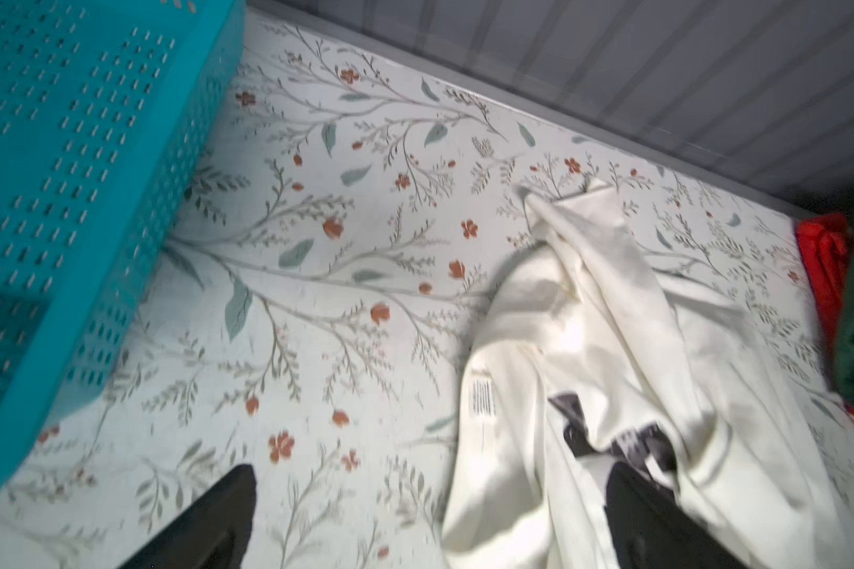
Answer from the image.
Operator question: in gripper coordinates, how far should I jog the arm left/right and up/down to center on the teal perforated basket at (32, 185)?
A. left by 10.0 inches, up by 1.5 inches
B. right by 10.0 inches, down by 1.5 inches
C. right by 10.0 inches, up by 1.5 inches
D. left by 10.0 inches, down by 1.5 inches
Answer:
A
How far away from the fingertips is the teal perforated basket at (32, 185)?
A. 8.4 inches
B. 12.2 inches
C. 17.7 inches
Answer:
B
